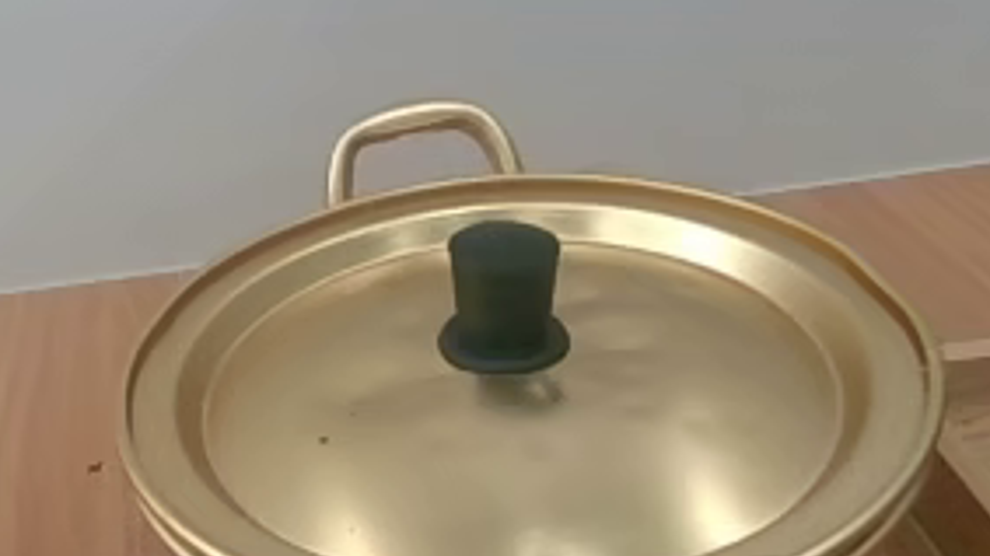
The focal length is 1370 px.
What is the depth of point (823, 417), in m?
0.264
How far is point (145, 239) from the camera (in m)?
0.496
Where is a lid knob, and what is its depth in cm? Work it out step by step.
Pixel: (505, 330)
Edge pixels: (505, 222), (505, 372)
Apparent span = 372 − 222 = 150 px
Real span ≈ 3.1 cm
Distance from the camera = focal length × real span / apparent span = 1370 × 3.1 / 150 = 28.3 cm
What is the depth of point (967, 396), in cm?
36.2
